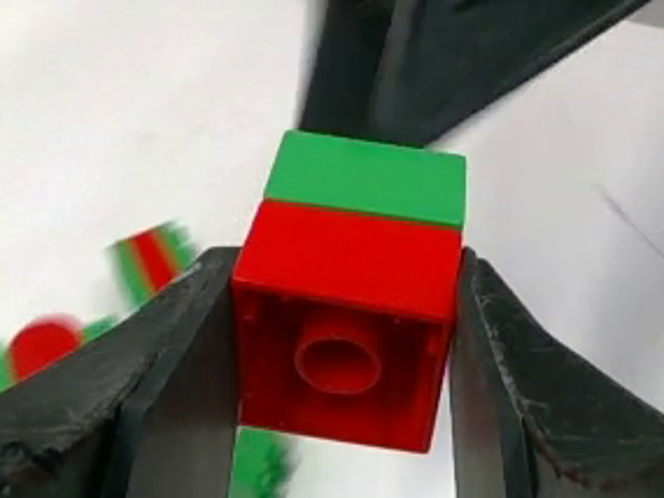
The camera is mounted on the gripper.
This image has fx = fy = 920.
Operator: I'd like the distance from the camera to the point at (208, 436). Roughly is fine.
Robot: About 12 centimetres.
Operator: Estimate the camera's range to the point at (513, 63). Roughly is fine.
Robot: About 20 centimetres.
Operator: What's the straight distance from the point at (208, 436) over to the point at (150, 275)? Roughly is fine.
Robot: About 43 centimetres.
Operator: Is distance camera to the point at (329, 24) smaller than 13 centimetres? (Y/N)
Robot: N.
Operator: the depth at the point at (408, 382)? Roughly is fine.
Robot: About 14 centimetres.
